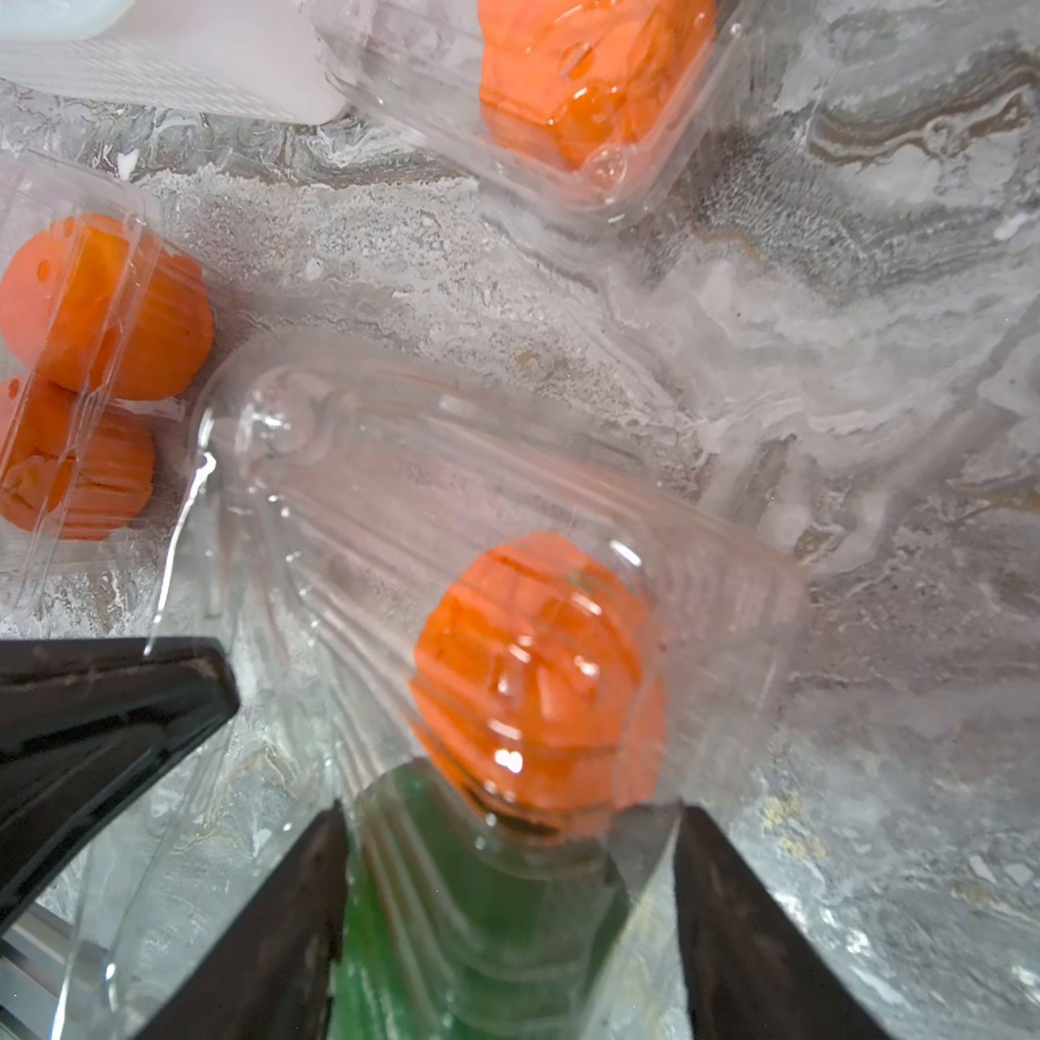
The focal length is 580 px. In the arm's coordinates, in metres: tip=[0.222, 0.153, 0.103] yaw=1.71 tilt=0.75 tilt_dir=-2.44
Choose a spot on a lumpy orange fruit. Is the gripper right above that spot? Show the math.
Lumpy orange fruit: at (586, 67)
Spot straight below the gripper: (645, 731)
Error right in the picture ≈ 0.004 m
Error up in the picture ≈ 0.165 m
Picture right, in the arm's axes = (cos(yaw), sin(yaw)) = (cos(1.71), sin(1.71)) = (-0.139, 0.990)
Picture up, in the arm's axes = (-sin(yaw), cos(yaw)) = (-0.990, -0.139)
Move = error right × picture right + error up × picture up = 0.004 × (-0.139, 0.990) + 0.165 × (-0.990, -0.139) = (-0.164, -0.019) m
Target = tip + move = (0.222, 0.153) + (-0.164, -0.019) = (0.058, 0.134) m
Length of the move = √((-0.164)² + (-0.019)²) = 0.165 m
Lined up (within 0.02 m)? 0.165 ≥ 0.02, so no
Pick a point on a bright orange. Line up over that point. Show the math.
Bright orange: at (66, 272)
Spot straight below the gripper: (645, 731)
Error right in the picture ≈ -0.198 m
Error up in the picture ≈ 0.152 m
Picture right, in the arm's axes = (cos(yaw), sin(yaw)) = (cos(1.71), sin(1.71)) = (-0.139, 0.990)
Picture up, in the arm's axes = (-sin(yaw), cos(yaw)) = (-0.990, -0.139)
Move = error right × picture right + error up × picture up = -0.198 × (-0.139, 0.990) + 0.152 × (-0.990, -0.139) = (-0.123, -0.217) m
Target = tip + move = (0.222, 0.153) + (-0.123, -0.217) = (0.099, -0.064) m
Length of the move = √((-0.123)² + (-0.217)²) = 0.249 m
Lined up before moving (within 0.02 m)? 0.249 ≥ 0.02, so no
